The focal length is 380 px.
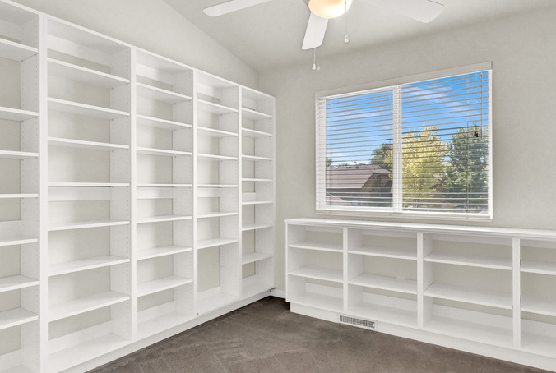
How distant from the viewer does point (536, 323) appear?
2.99 m

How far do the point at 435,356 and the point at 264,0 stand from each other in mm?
2808

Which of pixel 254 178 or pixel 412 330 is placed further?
pixel 254 178

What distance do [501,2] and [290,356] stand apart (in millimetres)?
3266

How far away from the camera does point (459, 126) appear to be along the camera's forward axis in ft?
11.2

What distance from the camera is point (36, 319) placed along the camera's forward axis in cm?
239

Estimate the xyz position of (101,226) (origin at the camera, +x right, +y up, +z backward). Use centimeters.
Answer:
(-137, -32, -293)

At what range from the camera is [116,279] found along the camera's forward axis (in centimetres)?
307

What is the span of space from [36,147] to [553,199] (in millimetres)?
3804

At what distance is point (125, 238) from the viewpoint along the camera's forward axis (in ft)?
9.92

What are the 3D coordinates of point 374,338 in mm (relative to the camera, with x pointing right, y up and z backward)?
(857, -1347, -3249)

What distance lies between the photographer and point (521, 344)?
108 inches

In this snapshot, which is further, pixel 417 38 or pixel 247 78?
pixel 247 78

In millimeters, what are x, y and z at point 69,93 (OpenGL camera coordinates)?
(-1583, 703, -2923)

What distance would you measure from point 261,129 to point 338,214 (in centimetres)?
140

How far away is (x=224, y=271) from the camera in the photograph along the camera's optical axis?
408cm

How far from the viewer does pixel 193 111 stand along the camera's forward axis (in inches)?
137

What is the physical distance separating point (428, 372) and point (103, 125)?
124 inches

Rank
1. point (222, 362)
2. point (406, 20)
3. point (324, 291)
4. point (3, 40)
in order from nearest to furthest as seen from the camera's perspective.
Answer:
point (3, 40), point (222, 362), point (406, 20), point (324, 291)

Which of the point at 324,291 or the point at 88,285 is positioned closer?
the point at 88,285

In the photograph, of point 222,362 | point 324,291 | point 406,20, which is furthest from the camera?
point 324,291

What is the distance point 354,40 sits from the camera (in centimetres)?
382

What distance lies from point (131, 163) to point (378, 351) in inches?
98.0
